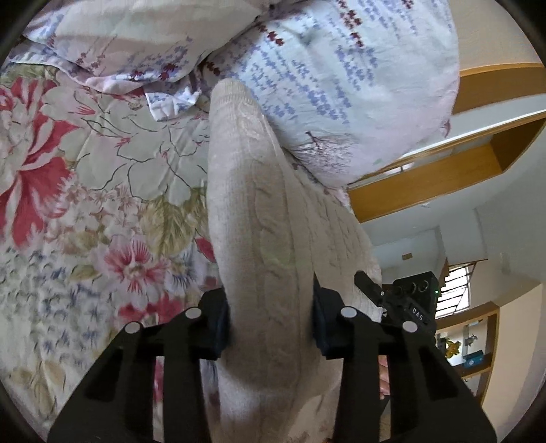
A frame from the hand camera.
### Can you tell how far the point at <348, 92> is from the camera? Report lengths in millimeters.
209 millimeters

### What depth does the camera see the point at <115, 240> at? Report lengths in millimeters.
94 millimeters

### How far into the scene is the pale lavender-printed pillow seen at <341, 85>, counting from the camera? Report lengths in millimeters.
200 millimeters

### What's the depth of the floral quilted bedspread seen at <102, 191> in this frame? Report lengths in millimeters.
93 millimeters

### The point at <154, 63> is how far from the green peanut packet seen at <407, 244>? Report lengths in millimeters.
green peanut packet not found

